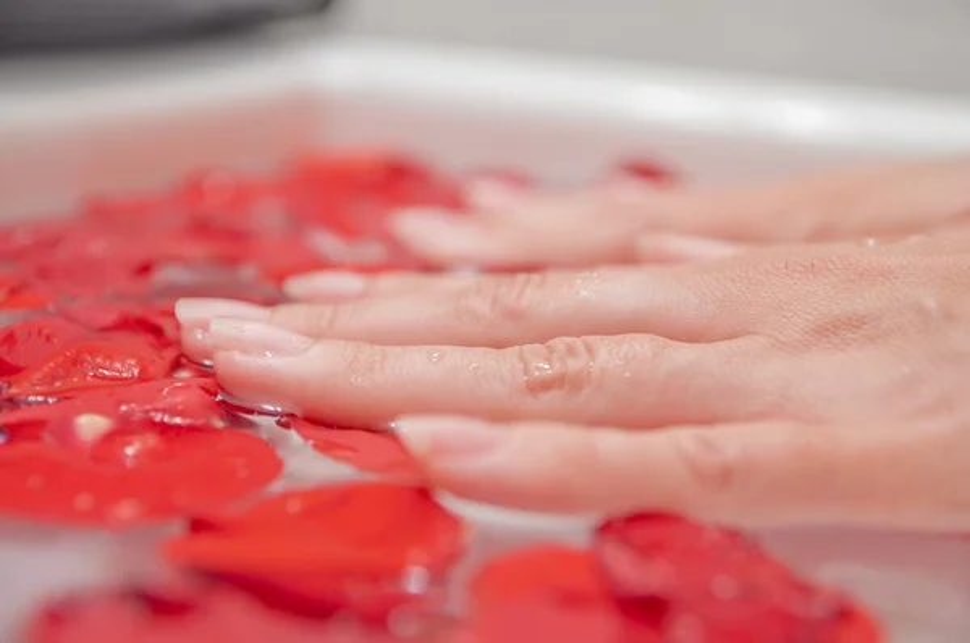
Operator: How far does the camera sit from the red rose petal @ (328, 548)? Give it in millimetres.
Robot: Around 193 mm.
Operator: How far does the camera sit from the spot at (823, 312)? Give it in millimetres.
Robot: Around 233 mm.
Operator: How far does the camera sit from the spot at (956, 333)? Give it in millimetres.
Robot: Around 228 mm.
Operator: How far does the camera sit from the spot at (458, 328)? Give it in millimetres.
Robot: Around 244 mm.
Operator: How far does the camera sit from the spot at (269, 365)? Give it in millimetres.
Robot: Around 226 mm.
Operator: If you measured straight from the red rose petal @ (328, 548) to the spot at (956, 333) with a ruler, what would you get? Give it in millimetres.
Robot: Around 98 mm.
